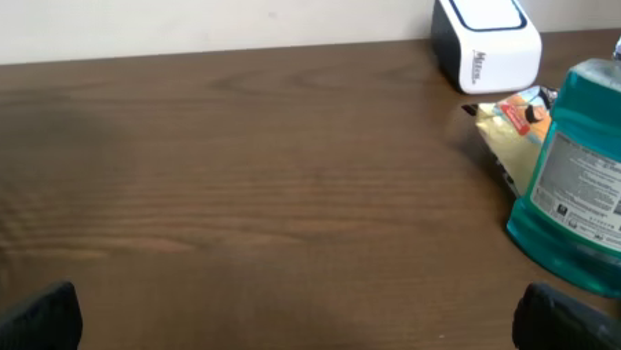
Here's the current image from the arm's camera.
How far into the scene is the surface at (452, 0), counting from the camera?
Answer: ~48.7 centimeters
Kindly provide the distance between the surface at (489, 94) and the surface at (445, 98).
Answer: ~4.8 centimeters
Is the surface at (539, 306) farther from the camera than the surface at (489, 94)? Write 1 for yes and 0 for no.
Answer: 0
